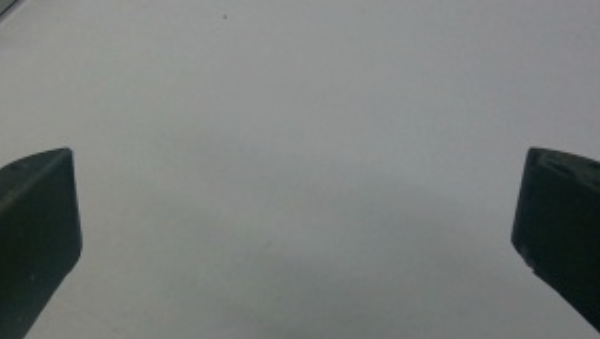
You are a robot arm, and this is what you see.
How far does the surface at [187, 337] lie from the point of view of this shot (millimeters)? 138 millimeters
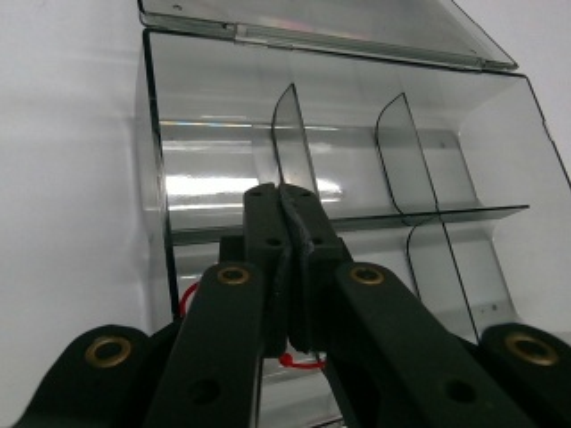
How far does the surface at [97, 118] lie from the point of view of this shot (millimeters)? 147 millimeters
